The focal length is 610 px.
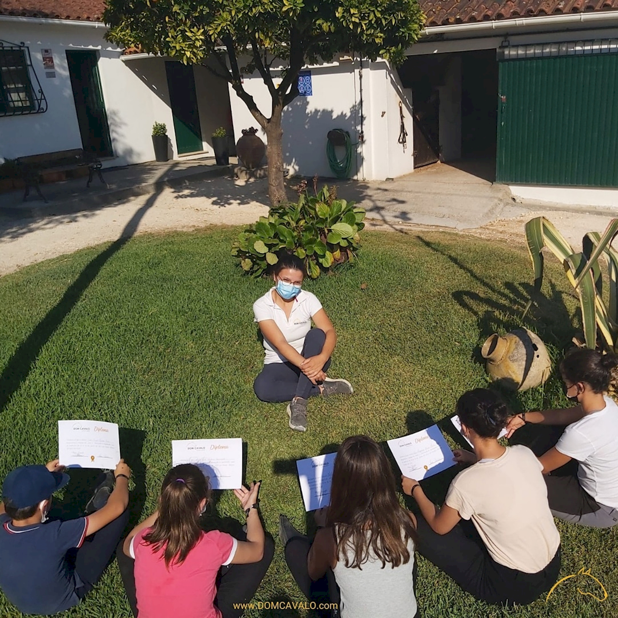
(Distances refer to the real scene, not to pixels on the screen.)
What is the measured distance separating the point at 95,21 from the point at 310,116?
541 cm

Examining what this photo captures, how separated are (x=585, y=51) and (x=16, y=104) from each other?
37.1 feet

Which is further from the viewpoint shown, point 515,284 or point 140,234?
point 140,234

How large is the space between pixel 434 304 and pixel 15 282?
5.08 meters

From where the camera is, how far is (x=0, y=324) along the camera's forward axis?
19.9 feet

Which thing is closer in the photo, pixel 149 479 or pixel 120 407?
pixel 149 479

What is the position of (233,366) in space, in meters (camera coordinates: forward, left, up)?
(5.17, 0.64, -0.49)

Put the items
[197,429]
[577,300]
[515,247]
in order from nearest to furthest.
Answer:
[197,429] → [577,300] → [515,247]

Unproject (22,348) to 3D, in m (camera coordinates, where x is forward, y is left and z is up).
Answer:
(5.48, 2.60, -0.36)

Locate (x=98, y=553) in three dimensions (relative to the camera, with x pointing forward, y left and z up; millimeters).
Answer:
(3111, 1081, -1258)

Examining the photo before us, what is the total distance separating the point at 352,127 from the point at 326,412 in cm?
981

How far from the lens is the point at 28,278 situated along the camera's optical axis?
755 cm

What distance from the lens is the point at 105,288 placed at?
6.88 meters

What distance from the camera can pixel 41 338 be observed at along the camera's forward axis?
18.6 ft

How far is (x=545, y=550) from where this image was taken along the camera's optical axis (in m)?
2.80

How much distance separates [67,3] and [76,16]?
37.9 inches

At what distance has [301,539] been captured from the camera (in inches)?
125

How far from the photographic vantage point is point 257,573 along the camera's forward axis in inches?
119

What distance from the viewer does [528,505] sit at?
275cm

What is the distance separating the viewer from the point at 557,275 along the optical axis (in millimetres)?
7168

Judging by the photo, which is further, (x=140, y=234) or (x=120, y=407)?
(x=140, y=234)

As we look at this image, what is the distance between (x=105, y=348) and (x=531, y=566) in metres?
3.98

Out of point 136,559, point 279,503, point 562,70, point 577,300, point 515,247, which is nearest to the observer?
point 136,559
